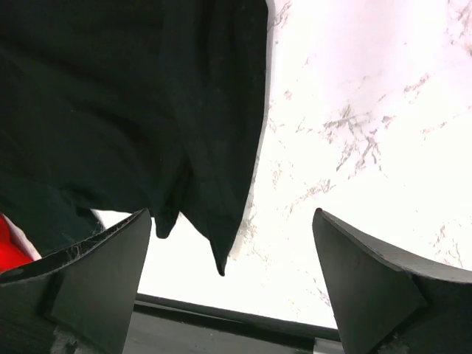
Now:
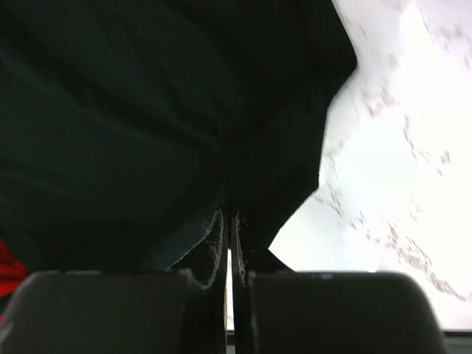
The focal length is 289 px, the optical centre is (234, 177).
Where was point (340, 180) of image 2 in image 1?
[419, 161]
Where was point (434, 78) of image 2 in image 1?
out of view
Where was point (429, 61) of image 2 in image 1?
out of view
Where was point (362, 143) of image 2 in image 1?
[464, 129]
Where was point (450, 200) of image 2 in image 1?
out of view
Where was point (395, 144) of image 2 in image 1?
out of view
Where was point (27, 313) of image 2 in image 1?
on the gripper
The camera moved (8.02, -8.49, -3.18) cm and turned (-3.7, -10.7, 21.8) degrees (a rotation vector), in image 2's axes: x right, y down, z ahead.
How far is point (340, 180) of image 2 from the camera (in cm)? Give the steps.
In image 1: (419, 161)
Lens distortion: small
Without the rotation = (419, 161) rotated by (3.7, 10.7, -21.8) degrees = (481, 48)
Parallax in x = 481 − 340 = 141 px
Pixels from centre = 481 − 234 = 247 px
Depth = (focal length × move right − pixels from centre × move ahead) ÷ parallax = (289 × 8.02 − 247 × (-3.18)) ÷ 141 = (2317.78 − (-785.46)) ÷ 141 = 3103.24 ÷ 141 = 22.0 cm
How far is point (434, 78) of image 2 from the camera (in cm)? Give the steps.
In image 1: out of view, so can't triangulate
Depth ≈ 15.9 cm
